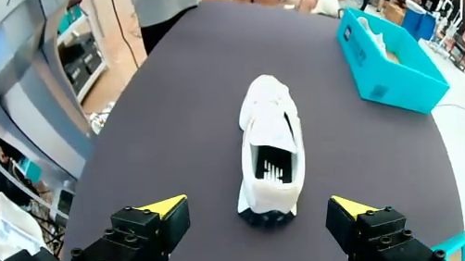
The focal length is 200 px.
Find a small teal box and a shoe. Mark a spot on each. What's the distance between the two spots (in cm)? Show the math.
Small teal box: at (414, 85), depth: about 39.9 cm
Shoe: at (274, 162), depth: about 31.2 cm
Difference in the image plane: about 43.4 cm
Depth difference = 39.9 - 31.2 = 8.7 cm
Straight-line distance = sqrt(difference in the image plane^2 + depth difference^2) = sqrt(43.4^2 + 8.7^2) = 44.3 cm
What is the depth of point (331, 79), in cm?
51.2
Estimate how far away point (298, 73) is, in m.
0.510
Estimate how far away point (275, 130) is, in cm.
27.9
